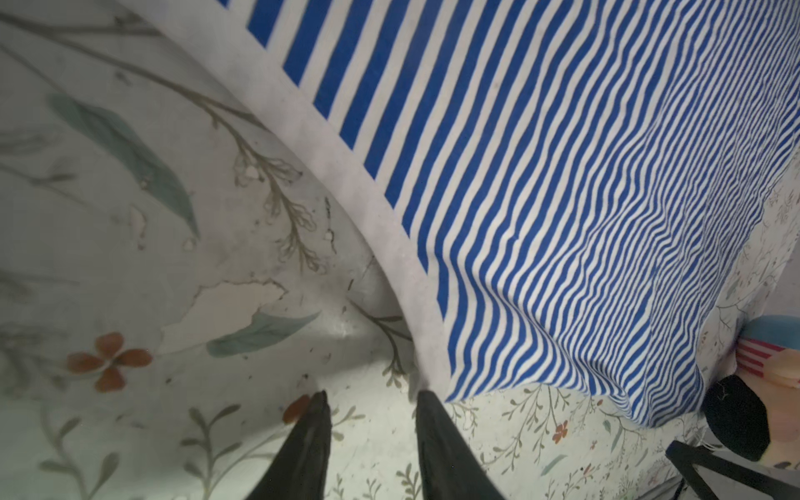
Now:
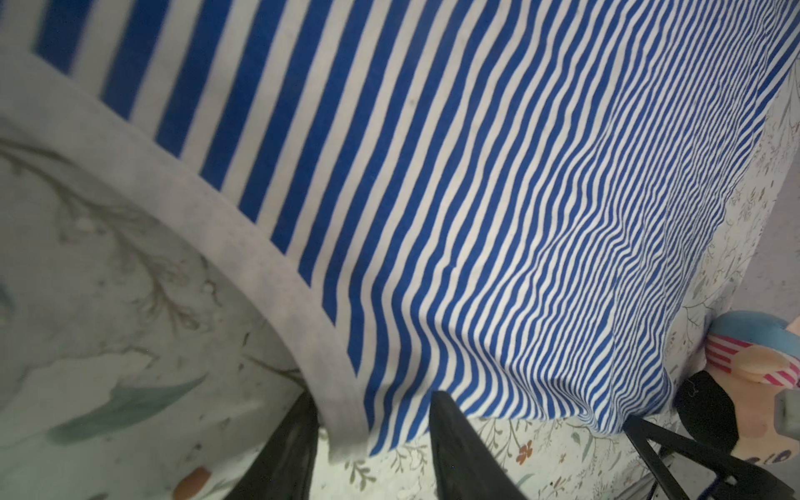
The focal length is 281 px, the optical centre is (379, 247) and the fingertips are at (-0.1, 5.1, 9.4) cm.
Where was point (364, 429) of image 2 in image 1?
[447, 375]
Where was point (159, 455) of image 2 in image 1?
[278, 378]
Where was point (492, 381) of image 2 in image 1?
[547, 349]
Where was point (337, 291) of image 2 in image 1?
[426, 248]
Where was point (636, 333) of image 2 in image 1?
[670, 325]
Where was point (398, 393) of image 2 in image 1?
[475, 345]
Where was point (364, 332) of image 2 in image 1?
[449, 285]
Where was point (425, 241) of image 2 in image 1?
[496, 212]
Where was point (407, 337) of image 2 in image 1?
[480, 296]
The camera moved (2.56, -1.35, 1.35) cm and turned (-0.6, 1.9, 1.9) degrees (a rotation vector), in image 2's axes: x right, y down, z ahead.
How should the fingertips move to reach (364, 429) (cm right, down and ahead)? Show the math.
Same point in image 1: (447, 375)
Lens distortion: small
With the camera's turn undone = (447, 375) rotated by (0.6, -1.9, -1.9) degrees = (441, 368)
Parallax in x = 441 - 364 = 77 px
Pixels from centre = 441 - 379 = 62 px
Depth = (focal length * move right - pixels from centre * move ahead) / parallax = (281 * 2.56 - 62 * 1.35) / 77 = (719.36 - 83.7) / 77 = 635.66 / 77 = 8.3 cm
Right of the camera: about -0.4 cm
Down from the camera: about 5.0 cm
From the fingertips = (right, down, depth) - fingertips = (-0.4, 5.0, 8.3) - (-0.1, 5.1, 9.4) = (-0.3, -0.1, -1.1) cm
Would closing now pinch that exact spot? yes
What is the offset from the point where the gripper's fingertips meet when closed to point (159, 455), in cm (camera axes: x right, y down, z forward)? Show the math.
Same point in image 1: (278, 378)
Lens distortion: small
With the camera's turn undone = (278, 378) rotated by (0.6, -1.9, -1.9) degrees = (272, 379)
Parallax in x = 272 - 159 = 113 px
Pixels from centre = 272 - 379 = -107 px
Depth = (focal length * move right - pixels from centre * move ahead) / parallax = (281 * 2.56 - (-107) * 1.35) / 113 = (719.36 - (-144.45)) / 113 = 863.81 / 113 = 7.6 cm
Right of the camera: about -6.0 cm
Down from the camera: about 5.3 cm
From the fingertips = (right, down, depth) - fingertips = (-6.0, 5.3, 7.6) - (-0.1, 5.1, 9.4) = (-5.9, 0.2, -1.8) cm
Would closing now pinch that exact spot? no
